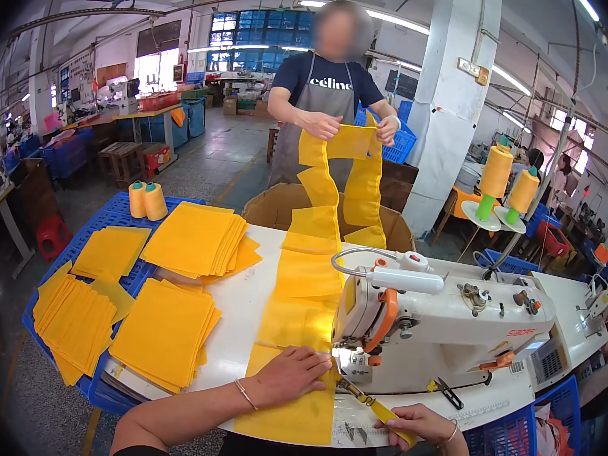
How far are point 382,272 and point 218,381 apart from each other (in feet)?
1.094

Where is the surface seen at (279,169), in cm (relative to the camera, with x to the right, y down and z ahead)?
(-11.2, -26.4, 103.1)

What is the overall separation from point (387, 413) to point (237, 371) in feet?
0.903

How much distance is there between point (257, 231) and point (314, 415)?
1.658 ft

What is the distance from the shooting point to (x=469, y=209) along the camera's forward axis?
48.6cm

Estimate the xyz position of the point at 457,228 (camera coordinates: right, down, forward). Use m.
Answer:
(1.479, 0.004, 1.913)

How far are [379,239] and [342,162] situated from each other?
1.444 ft

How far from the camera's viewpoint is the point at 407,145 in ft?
4.254

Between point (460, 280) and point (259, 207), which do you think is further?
point (259, 207)

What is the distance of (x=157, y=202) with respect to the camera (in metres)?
0.574

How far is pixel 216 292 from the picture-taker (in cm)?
47.0

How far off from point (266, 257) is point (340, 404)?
390 mm

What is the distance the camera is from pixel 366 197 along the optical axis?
0.848 meters

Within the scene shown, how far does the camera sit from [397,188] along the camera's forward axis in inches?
59.03

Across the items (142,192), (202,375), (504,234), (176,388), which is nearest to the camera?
(176,388)

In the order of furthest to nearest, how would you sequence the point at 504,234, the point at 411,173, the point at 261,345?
the point at 504,234
the point at 411,173
the point at 261,345

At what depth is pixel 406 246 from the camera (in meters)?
0.934

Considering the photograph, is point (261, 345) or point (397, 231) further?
point (397, 231)

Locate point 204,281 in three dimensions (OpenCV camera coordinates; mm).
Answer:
(-228, 122, 493)

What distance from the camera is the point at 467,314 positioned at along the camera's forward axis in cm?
25.3

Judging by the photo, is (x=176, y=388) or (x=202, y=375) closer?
(x=176, y=388)

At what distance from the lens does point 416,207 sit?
182.6cm

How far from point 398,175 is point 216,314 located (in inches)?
56.18
